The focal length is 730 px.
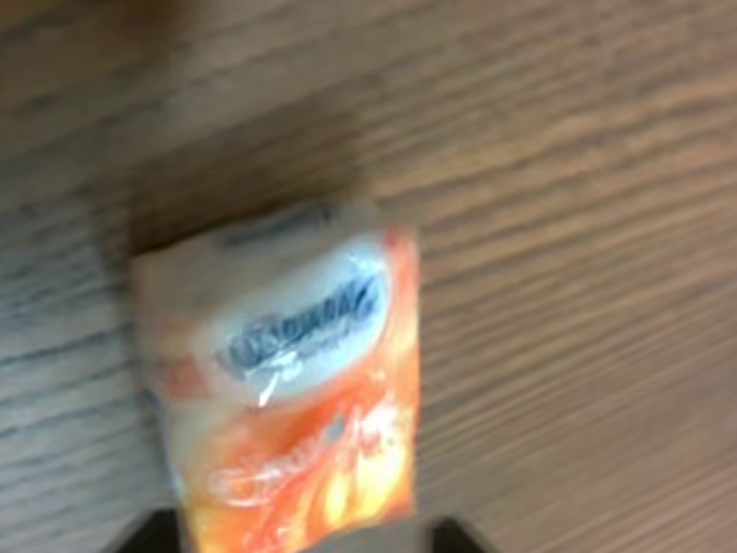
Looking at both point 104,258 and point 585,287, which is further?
point 585,287

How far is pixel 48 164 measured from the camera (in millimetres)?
123

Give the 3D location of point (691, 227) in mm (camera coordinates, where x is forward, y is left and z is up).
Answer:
(208, -88, 14)

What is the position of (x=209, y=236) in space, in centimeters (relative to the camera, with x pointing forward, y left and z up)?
(13.6, 3.0, 0.8)

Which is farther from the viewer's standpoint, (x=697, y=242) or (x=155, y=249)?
(x=697, y=242)

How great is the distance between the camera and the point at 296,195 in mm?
148

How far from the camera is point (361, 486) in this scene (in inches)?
5.88

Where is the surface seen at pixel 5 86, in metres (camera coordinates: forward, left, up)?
(0.114, 0.059, 0.031)

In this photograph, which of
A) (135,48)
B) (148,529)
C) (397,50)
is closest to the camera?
(148,529)

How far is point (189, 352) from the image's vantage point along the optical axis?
0.405ft

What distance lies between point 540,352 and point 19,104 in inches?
5.85

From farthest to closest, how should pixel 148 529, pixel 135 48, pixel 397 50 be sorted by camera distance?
pixel 397 50 > pixel 135 48 > pixel 148 529

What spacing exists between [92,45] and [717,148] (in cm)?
15.8

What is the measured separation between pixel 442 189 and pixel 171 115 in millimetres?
63

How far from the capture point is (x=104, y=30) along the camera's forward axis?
0.382ft

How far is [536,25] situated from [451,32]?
0.020 meters

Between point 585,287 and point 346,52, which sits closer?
point 346,52

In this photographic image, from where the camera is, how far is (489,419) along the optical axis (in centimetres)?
21.3

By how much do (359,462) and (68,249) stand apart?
0.230ft

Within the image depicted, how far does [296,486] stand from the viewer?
140 millimetres

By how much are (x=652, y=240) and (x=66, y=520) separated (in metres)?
0.167

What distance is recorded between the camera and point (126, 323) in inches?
5.74

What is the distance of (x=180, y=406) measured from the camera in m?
0.129
